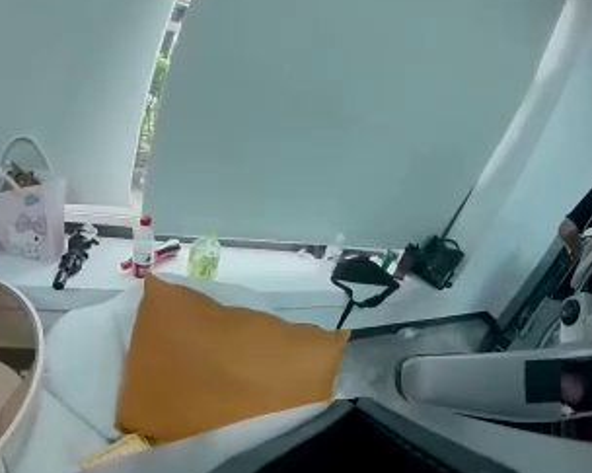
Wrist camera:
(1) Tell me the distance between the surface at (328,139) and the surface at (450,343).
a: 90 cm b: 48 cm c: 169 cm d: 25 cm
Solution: c
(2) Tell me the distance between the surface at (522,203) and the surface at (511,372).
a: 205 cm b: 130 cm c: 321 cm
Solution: a
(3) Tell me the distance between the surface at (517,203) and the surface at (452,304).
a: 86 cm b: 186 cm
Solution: a
